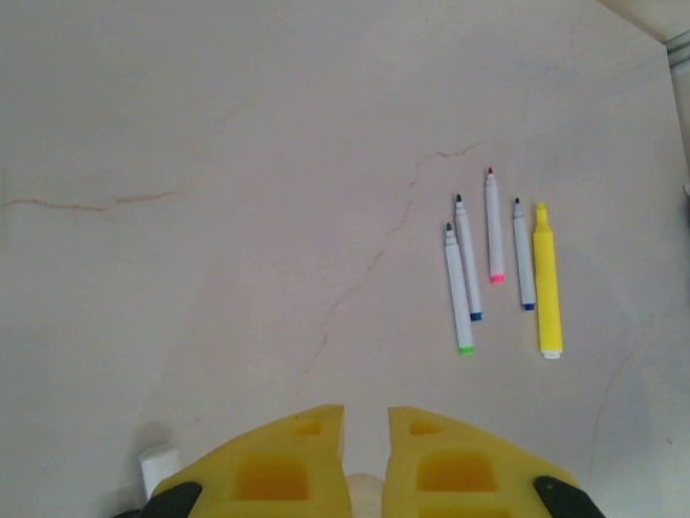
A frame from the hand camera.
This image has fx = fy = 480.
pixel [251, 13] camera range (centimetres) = 26
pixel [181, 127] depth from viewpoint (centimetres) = 23
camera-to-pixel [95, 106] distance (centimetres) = 21
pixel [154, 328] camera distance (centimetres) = 21
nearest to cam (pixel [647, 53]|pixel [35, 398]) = pixel [35, 398]
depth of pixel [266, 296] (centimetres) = 24
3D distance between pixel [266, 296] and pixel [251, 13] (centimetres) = 16
